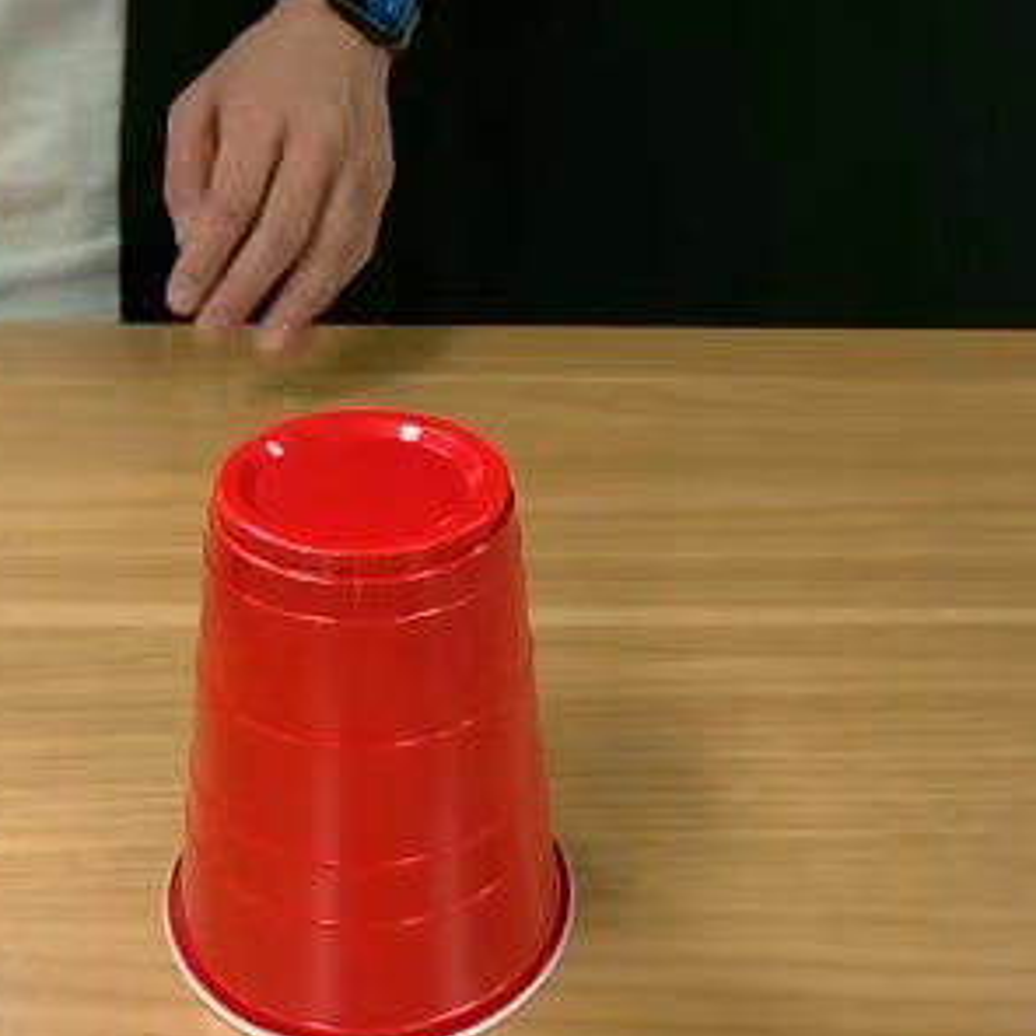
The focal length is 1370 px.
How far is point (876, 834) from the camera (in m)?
0.345
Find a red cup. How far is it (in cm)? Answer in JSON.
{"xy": [369, 904], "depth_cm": 28.1}
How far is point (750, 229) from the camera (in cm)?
79.0
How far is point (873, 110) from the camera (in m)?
0.763
